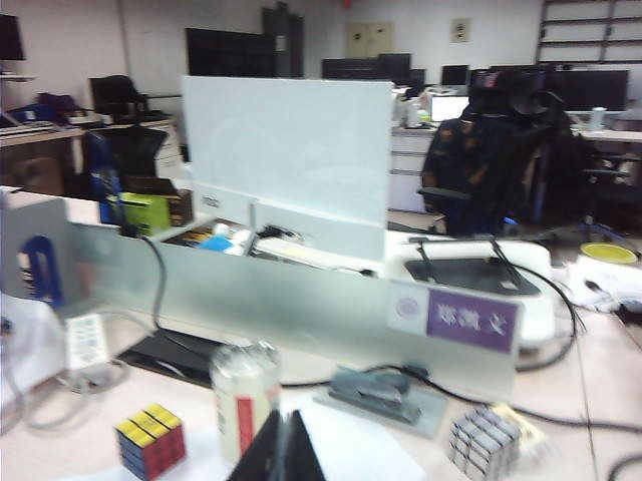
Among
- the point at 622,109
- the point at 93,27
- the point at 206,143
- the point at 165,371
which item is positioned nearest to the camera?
the point at 165,371

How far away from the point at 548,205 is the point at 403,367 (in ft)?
10.193

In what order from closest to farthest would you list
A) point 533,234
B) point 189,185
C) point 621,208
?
1. point 189,185
2. point 621,208
3. point 533,234

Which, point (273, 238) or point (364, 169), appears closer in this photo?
point (364, 169)

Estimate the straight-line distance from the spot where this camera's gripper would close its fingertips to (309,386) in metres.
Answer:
0.644

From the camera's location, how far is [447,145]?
119.85 inches

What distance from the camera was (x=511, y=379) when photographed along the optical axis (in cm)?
66.3

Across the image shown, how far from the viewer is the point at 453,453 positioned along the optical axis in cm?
56.6

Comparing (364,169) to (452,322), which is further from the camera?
(364,169)

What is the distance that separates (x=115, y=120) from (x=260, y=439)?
9.328 ft

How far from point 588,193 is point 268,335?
10.030 ft

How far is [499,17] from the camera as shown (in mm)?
5825

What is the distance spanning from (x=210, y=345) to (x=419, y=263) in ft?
1.565

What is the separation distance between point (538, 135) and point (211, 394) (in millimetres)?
1232

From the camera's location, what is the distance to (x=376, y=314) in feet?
2.354

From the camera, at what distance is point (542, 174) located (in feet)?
11.077

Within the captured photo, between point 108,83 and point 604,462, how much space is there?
2558 millimetres

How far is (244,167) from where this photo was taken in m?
0.964

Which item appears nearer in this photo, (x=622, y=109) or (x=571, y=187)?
(x=571, y=187)

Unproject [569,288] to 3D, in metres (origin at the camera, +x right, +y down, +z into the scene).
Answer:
(0.530, 0.107, 1.003)

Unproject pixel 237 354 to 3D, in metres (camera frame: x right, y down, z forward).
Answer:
(-0.087, 0.113, 0.446)

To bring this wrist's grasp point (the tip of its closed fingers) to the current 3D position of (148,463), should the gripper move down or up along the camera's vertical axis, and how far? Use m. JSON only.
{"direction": "down", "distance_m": 0.226}

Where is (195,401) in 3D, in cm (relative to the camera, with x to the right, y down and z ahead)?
(-19.6, 24.2, 68.2)

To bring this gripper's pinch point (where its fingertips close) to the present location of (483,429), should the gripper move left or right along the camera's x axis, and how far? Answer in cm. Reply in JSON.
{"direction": "right", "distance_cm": 19.5}

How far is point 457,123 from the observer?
2.977 metres

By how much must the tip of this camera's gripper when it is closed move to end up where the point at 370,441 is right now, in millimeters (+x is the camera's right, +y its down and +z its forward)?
(67, 230, 508)

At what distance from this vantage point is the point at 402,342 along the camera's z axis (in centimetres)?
71.4
